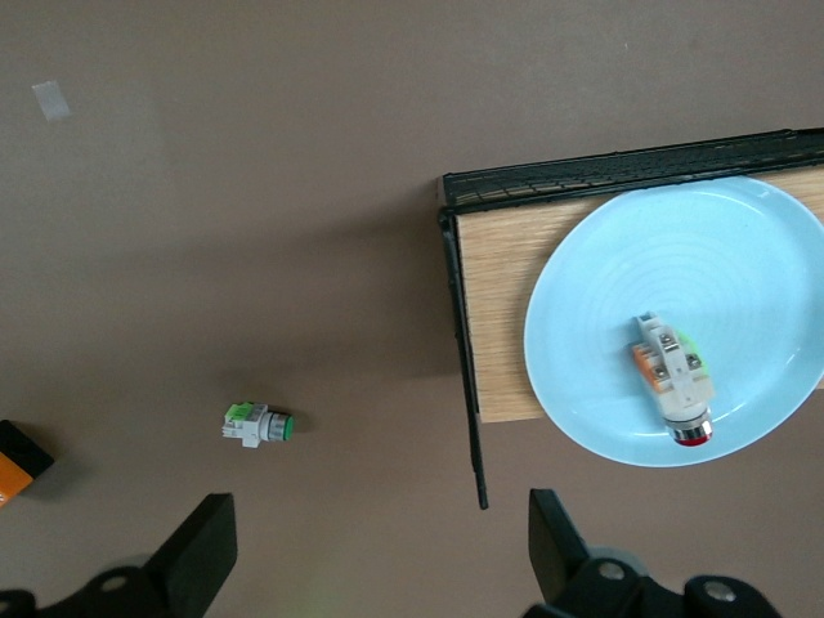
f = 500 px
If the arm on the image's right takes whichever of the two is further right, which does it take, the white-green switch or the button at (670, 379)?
The button
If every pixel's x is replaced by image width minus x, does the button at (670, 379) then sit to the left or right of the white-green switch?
Left
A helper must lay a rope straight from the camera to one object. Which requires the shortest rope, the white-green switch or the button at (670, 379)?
The button
